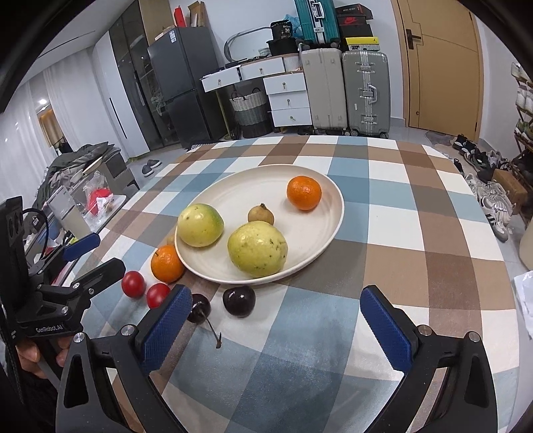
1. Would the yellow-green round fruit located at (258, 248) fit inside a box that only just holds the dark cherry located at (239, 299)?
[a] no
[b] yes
[a]
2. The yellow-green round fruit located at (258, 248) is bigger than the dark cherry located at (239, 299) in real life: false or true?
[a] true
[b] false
[a]
